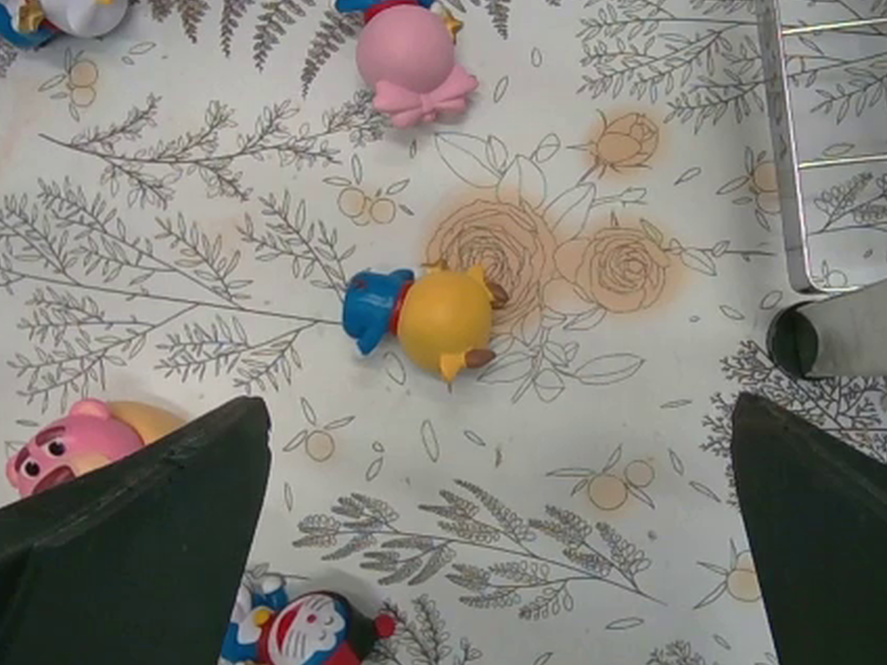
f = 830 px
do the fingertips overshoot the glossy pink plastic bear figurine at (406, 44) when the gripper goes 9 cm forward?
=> No
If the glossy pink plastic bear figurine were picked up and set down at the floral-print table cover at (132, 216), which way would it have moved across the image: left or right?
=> left
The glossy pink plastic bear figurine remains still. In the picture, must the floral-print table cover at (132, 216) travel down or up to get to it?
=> up
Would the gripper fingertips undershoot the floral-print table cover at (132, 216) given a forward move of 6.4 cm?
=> Yes
